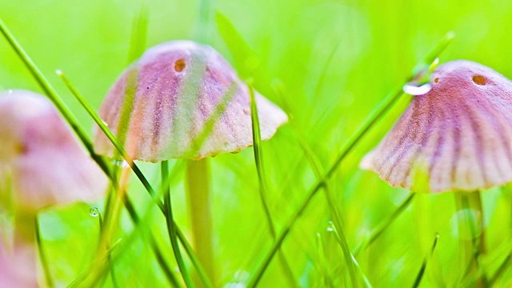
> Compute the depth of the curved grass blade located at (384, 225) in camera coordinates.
Approx. 3.3 inches
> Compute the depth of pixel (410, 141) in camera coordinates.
Approx. 3.3 inches
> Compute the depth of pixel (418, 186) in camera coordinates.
Approx. 3.2 inches
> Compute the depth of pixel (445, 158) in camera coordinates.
Approx. 3.2 inches
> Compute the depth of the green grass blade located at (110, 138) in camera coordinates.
Approx. 3.1 inches
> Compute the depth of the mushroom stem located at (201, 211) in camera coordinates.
Approx. 3.8 inches
